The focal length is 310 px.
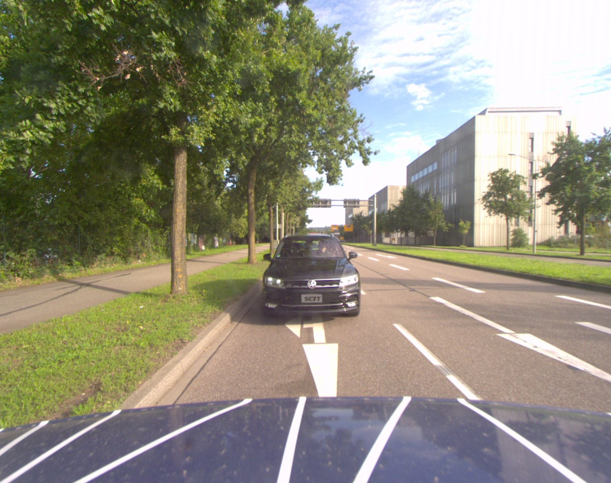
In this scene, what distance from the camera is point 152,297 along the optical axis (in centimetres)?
811

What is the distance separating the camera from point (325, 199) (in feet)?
138

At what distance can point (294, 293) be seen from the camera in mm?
5220

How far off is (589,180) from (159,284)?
1222 inches

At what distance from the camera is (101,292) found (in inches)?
341

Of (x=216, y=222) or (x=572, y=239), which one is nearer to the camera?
(x=216, y=222)

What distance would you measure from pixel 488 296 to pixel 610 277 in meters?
4.97

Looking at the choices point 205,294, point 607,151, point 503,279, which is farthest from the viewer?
point 607,151

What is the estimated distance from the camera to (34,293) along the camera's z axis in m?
8.09

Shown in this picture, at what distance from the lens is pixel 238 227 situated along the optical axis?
63.2 metres

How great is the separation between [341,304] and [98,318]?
4.69 m

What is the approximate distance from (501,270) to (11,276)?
16.5 m

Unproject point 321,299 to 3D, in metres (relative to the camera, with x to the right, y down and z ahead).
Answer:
(0.26, 0.98, 5.23)

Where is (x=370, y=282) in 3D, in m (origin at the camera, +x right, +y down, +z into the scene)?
(2.36, 1.49, 11.19)

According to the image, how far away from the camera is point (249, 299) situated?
7949mm

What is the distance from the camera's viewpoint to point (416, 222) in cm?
6309

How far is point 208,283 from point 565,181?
97.0 ft

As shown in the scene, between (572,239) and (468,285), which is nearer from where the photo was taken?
(468,285)

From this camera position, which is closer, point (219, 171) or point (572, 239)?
point (219, 171)

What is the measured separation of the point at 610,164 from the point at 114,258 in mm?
35102

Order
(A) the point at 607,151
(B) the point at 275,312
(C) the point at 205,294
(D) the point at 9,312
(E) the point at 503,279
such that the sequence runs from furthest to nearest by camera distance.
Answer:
(A) the point at 607,151 → (E) the point at 503,279 → (C) the point at 205,294 → (D) the point at 9,312 → (B) the point at 275,312

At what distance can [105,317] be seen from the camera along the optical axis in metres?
6.14

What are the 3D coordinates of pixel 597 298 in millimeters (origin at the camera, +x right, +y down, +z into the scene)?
(7381, 1445, 7860)
